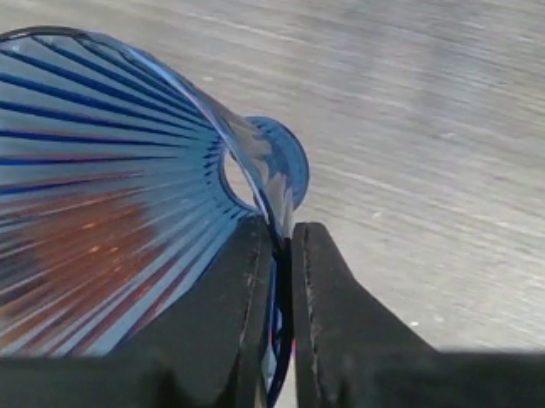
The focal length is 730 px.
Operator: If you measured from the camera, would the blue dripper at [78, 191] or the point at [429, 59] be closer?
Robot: The blue dripper at [78, 191] is closer to the camera.
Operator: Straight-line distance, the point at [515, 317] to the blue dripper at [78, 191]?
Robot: Somewhere around 204 mm.
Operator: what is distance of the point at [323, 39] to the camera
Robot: Roughly 319 mm from the viewpoint.
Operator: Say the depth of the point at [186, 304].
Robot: Estimated at 98 mm.
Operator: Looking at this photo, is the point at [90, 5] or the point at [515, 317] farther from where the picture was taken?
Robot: Probably the point at [90, 5].
